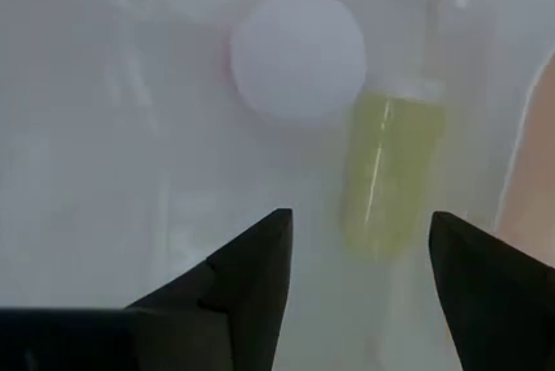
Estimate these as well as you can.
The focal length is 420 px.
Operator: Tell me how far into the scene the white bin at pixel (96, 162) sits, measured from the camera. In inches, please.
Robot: Around 5 in.
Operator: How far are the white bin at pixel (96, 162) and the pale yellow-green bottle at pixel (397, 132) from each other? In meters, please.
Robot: Around 0.11 m.
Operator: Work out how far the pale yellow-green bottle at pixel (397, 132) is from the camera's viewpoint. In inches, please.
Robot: Around 6 in.
